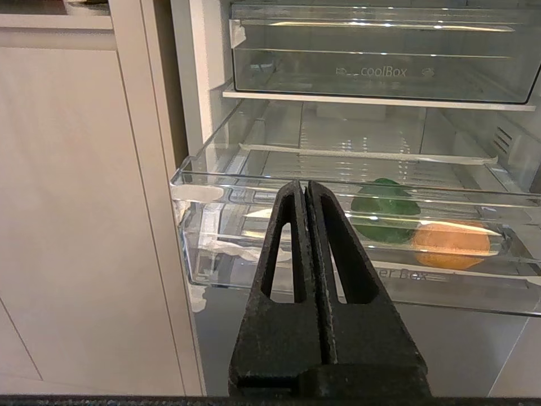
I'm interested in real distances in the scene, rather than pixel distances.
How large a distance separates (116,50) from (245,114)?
0.22 metres

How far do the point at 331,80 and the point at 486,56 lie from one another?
0.697ft

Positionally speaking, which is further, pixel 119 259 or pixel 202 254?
pixel 119 259

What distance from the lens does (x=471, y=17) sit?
0.47m

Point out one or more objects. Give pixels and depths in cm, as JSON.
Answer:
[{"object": "tray", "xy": [390, 67], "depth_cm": 52.0}]

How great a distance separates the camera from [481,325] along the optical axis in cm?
62.7

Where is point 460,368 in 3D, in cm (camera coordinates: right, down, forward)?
(36.1, 31.3, 68.4)

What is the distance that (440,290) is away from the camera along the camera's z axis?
40.8 cm

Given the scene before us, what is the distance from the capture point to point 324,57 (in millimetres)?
525

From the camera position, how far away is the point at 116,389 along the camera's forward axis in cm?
100.2

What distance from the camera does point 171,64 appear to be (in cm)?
58.7

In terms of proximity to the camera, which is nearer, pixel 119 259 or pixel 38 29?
pixel 38 29

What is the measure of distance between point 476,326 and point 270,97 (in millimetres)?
525

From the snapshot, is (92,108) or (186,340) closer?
(92,108)

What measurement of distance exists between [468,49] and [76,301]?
0.95 m

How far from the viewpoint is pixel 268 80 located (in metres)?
0.56

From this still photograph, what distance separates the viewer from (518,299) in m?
0.41

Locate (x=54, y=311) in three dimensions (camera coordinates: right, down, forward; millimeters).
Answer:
(-544, 273, 922)
